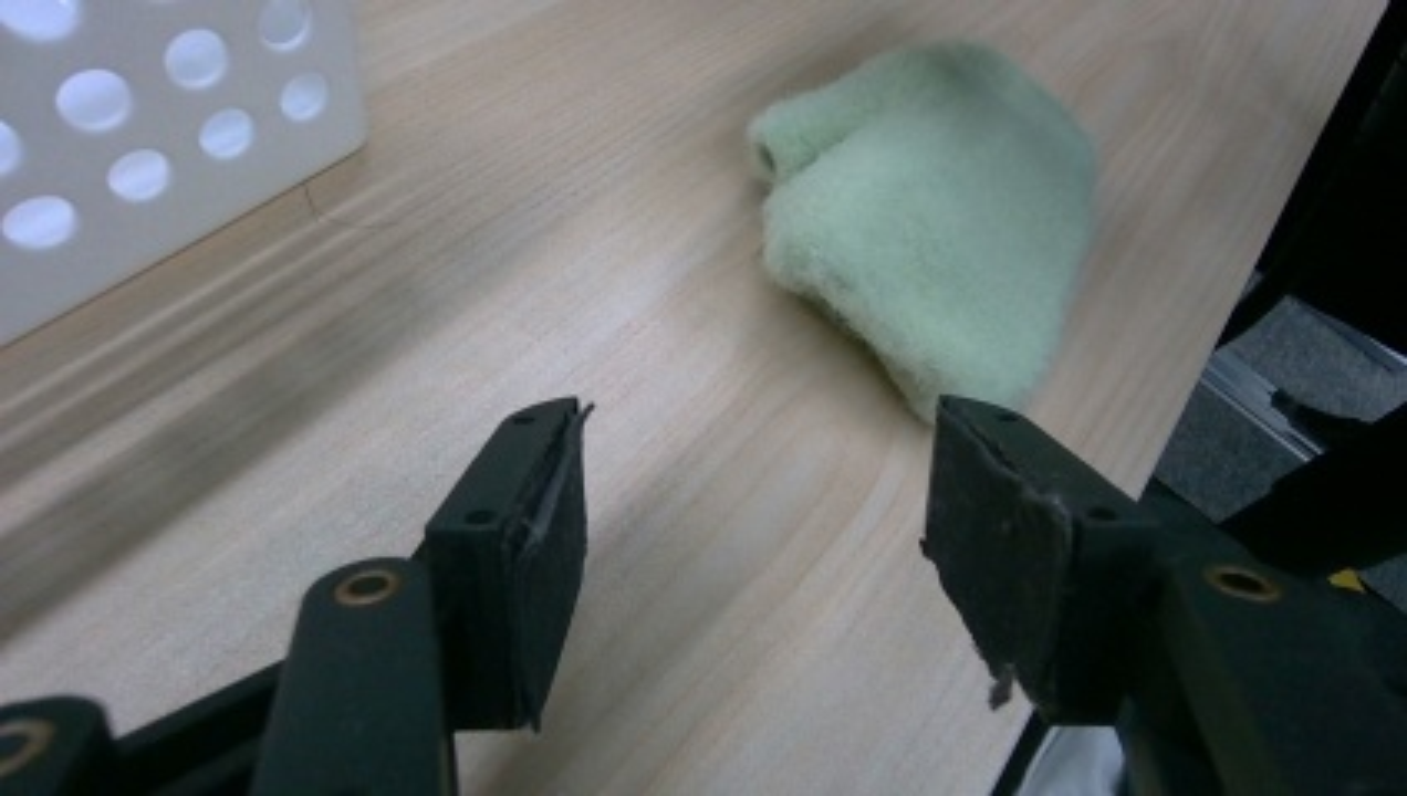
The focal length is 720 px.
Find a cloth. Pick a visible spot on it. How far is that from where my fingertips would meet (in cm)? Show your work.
Where the fingertips would meet: pixel (765, 446), depth ≈ 11.4 cm
Cloth: pixel (930, 217), depth ≈ 14.7 cm
Forward = object depth − fingertip depth = 14.7 − 11.4 = 3.3 cm
Right of the fingertips ≈ 3.7 cm
Down from the fingertips ≈ -4.5 cm
Distance = √(forward² + right² + down²) = √(3.3² + 3.7² + (-4.5)²) = 6.7 cm
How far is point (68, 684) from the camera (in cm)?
10.1
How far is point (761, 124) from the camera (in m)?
0.162
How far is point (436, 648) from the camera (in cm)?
5.8
